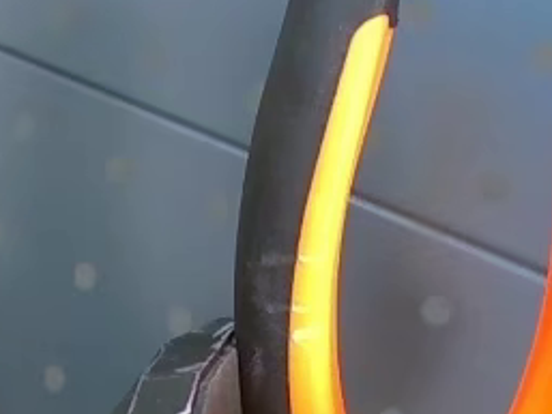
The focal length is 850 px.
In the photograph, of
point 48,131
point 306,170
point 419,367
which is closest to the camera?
point 306,170

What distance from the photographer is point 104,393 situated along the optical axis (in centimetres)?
19.2

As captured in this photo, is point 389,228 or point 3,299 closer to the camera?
point 389,228

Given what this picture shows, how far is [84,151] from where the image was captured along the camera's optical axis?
190 millimetres

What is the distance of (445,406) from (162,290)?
65 millimetres

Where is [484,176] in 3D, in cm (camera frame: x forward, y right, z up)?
(15.4, 3.8, 0.6)

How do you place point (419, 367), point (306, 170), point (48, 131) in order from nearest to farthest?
point (306, 170) < point (419, 367) < point (48, 131)

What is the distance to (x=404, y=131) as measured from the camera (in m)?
0.16

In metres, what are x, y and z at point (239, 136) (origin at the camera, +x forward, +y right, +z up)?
(0.174, -0.007, 0.014)

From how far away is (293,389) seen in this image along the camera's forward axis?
11.3 centimetres

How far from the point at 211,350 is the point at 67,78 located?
9.5cm

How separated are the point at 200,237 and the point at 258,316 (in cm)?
6.6

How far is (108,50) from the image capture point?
7.32 inches

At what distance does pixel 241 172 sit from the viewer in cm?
17.4

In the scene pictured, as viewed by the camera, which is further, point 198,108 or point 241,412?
point 198,108

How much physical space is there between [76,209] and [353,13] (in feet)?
0.33

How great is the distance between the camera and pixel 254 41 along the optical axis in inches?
6.77

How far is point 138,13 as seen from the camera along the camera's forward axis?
0.599ft

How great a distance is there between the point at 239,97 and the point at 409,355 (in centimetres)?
6.1

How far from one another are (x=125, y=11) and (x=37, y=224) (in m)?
0.05

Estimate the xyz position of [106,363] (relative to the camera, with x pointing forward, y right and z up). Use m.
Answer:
(0.191, -0.037, -0.035)

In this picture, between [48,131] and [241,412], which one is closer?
[241,412]

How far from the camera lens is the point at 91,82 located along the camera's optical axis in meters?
0.19
